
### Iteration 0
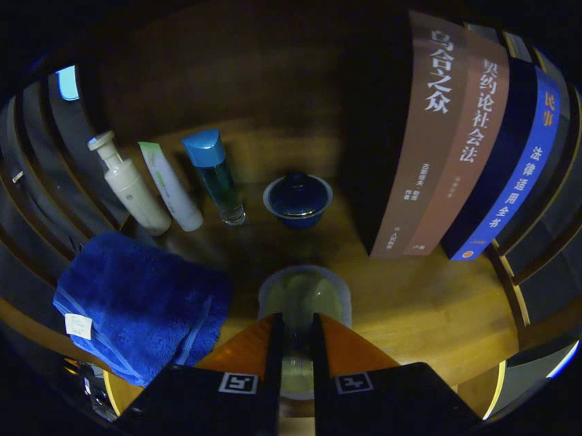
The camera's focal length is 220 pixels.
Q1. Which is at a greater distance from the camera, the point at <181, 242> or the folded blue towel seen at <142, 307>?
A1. point at <181, 242>

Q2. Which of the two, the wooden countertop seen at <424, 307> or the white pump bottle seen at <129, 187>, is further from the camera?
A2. white pump bottle

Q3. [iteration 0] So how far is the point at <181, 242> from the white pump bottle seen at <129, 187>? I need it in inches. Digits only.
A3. 4.3


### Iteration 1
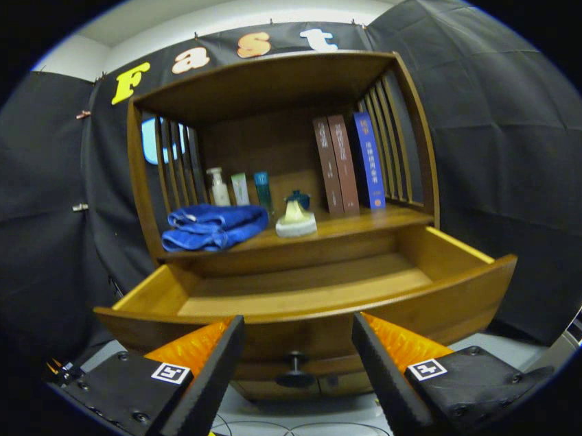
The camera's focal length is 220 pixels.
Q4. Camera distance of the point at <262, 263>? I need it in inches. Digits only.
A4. 19.4

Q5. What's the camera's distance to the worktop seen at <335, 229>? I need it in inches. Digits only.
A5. 15.3


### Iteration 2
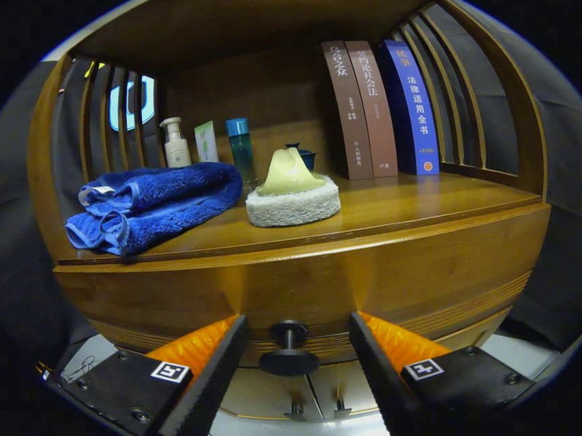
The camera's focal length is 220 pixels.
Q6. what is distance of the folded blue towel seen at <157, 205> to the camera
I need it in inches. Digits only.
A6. 6.8

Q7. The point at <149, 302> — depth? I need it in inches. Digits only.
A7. 5.2

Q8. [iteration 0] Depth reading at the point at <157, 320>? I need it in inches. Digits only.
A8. 5.4

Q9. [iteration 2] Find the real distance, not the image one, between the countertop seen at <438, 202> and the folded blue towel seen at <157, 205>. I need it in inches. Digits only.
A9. 9.3

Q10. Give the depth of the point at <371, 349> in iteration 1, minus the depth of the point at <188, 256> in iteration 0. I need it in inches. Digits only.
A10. -6.5

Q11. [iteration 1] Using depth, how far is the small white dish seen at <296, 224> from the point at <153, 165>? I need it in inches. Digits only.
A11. 37.9

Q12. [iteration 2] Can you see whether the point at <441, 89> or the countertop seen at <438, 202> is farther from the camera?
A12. point at <441, 89>

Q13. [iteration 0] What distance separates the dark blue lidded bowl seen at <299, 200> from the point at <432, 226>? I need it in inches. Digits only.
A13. 5.3

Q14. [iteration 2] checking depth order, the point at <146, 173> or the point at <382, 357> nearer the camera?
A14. point at <382, 357>

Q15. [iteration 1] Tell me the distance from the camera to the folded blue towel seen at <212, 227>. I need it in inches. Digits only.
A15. 15.4

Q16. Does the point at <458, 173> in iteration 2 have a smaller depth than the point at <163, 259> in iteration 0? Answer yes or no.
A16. no

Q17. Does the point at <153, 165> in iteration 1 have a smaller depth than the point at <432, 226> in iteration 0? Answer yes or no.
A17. no

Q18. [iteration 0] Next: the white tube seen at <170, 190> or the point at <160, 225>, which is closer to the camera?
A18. white tube seen at <170, 190>

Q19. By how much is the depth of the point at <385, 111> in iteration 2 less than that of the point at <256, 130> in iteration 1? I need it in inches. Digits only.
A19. 15.8

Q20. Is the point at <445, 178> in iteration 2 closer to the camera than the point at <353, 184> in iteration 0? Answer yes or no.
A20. yes

